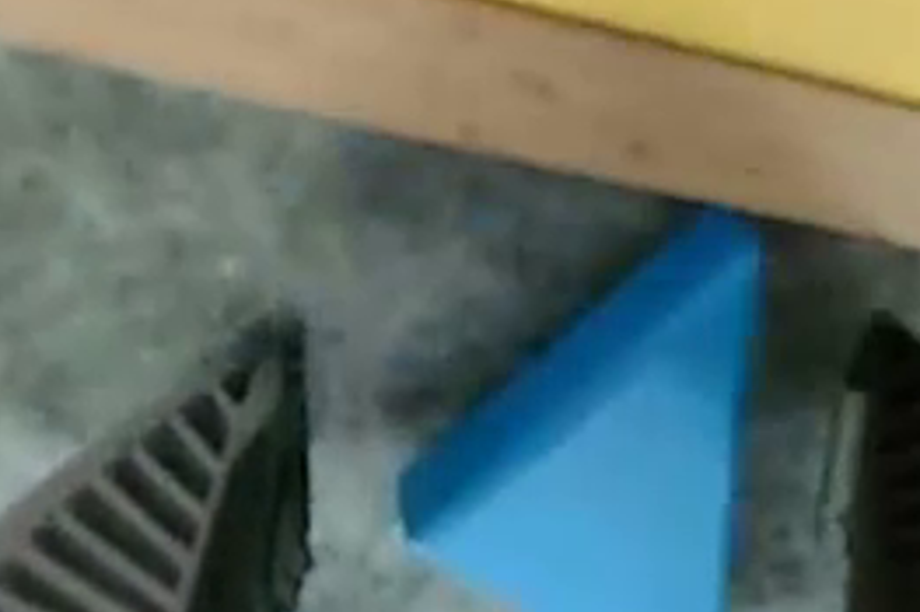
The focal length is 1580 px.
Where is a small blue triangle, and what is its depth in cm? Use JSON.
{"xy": [603, 463], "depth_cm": 11.5}
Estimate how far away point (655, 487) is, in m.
0.12
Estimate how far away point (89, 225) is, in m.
0.11
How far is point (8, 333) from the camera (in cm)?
11.6
